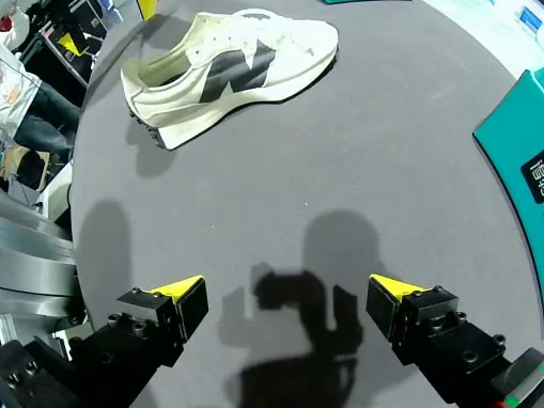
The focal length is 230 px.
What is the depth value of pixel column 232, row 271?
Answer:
22 cm
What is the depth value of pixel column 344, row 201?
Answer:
22 cm
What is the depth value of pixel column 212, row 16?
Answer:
19 cm
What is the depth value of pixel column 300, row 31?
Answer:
22 cm
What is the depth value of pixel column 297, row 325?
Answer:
19 cm
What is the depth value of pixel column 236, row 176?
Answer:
25 cm
